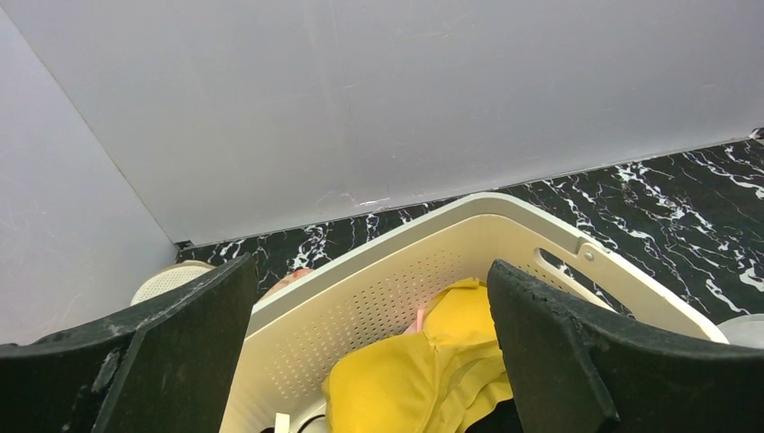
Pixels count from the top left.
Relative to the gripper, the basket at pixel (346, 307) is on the left.
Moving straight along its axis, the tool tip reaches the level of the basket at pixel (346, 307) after 4.4 inches.
